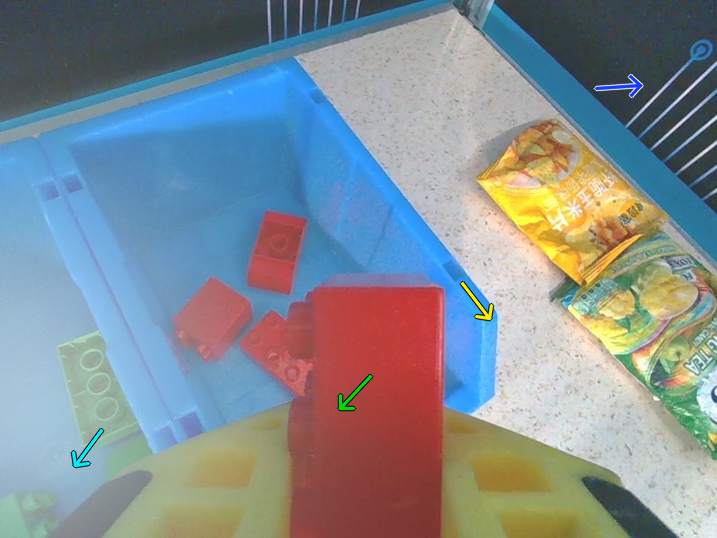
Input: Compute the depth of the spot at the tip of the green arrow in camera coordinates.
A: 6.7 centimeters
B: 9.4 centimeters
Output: A
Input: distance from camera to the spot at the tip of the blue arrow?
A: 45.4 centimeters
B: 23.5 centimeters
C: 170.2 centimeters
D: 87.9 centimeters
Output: A
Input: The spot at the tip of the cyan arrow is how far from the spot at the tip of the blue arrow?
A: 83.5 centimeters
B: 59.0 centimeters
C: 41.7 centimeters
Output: B
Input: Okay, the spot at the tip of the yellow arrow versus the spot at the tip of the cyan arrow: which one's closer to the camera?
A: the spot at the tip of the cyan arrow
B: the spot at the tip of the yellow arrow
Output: B
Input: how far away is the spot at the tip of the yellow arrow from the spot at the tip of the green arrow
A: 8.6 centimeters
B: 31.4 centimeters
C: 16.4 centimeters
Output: C
